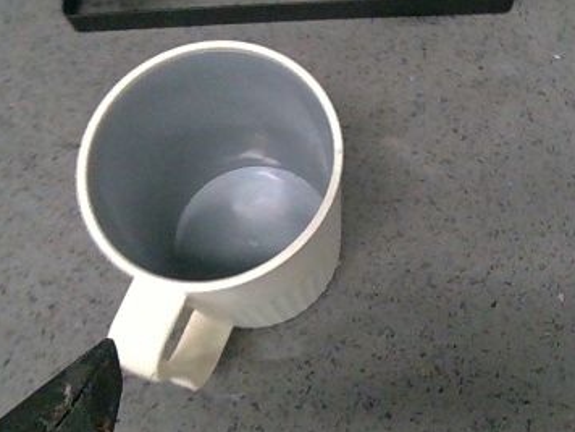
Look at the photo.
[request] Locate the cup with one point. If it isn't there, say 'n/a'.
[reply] (x=209, y=182)
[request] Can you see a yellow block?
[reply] no
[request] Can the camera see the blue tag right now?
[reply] no
